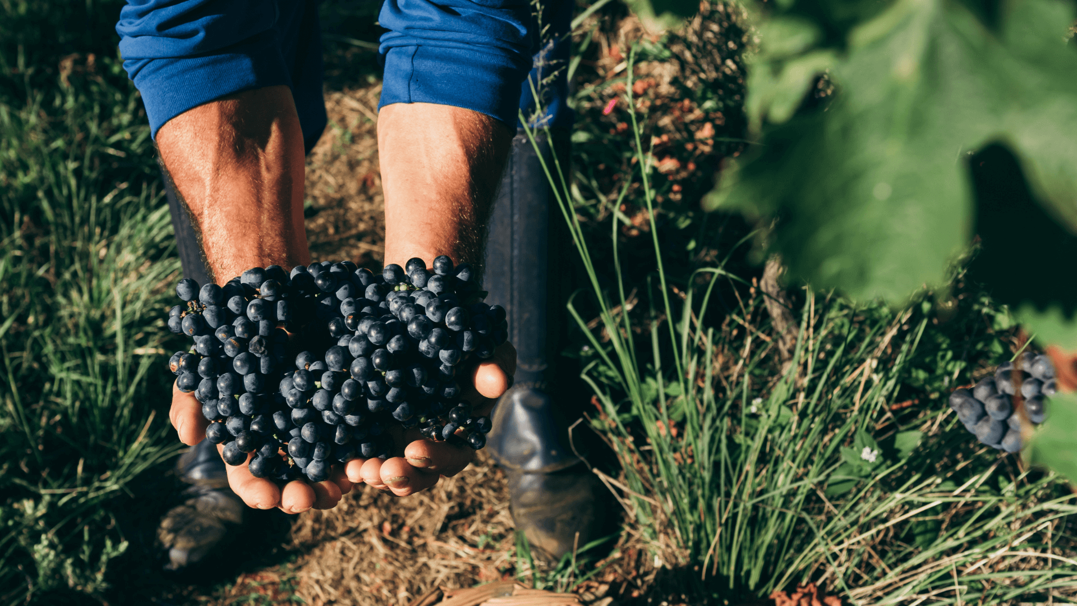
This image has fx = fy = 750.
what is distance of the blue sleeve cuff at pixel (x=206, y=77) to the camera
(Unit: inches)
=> Around 22.1 inches
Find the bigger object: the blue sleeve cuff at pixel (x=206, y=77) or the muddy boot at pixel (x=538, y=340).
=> The muddy boot
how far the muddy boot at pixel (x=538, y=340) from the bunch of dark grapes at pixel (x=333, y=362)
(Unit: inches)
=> Around 12.6 inches
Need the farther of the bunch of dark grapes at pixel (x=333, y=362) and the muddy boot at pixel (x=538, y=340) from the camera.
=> The muddy boot
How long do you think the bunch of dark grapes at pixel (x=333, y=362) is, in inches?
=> Around 8.0 inches
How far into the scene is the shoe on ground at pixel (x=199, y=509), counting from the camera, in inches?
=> Around 30.0 inches
